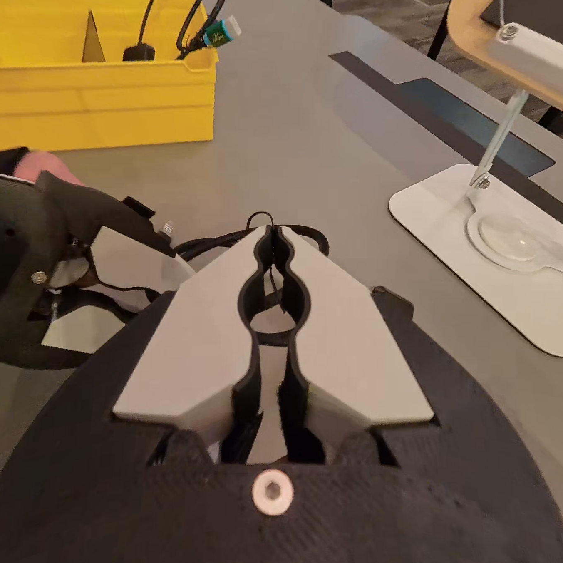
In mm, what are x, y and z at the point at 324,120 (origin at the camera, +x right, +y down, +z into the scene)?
(60, -233, 470)

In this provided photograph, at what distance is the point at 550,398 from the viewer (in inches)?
11.27

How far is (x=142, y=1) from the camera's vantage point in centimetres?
42.4

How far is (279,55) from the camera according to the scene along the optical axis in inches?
22.32

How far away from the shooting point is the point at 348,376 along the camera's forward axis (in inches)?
2.90

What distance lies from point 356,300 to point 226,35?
0.35m

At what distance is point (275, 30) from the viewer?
620 millimetres

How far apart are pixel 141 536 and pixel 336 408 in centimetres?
3.8

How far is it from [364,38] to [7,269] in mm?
740

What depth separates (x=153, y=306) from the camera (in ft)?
0.29

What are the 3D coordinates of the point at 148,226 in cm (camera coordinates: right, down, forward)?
(-7.0, -2.9, 17.1)

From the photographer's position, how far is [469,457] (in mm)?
61

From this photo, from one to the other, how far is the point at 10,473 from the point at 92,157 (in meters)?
0.41

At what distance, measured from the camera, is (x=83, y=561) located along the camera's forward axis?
0.145ft

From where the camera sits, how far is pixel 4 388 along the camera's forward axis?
0.24 meters

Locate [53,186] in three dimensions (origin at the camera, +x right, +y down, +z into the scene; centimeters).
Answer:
(-10.1, -4.3, 14.3)
